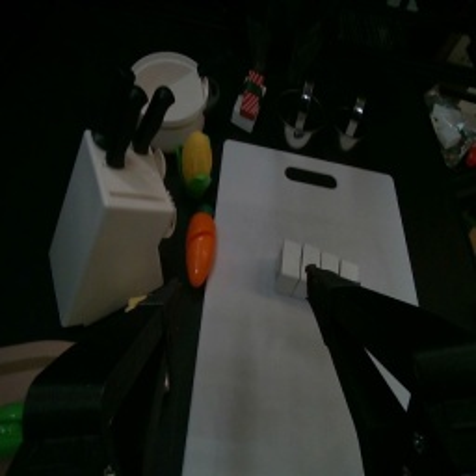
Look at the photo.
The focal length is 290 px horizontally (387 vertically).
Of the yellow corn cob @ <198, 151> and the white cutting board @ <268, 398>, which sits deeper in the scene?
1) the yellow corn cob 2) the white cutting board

1

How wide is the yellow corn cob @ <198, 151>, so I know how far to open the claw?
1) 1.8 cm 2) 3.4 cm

2

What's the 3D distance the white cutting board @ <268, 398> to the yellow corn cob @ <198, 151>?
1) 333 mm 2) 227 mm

2

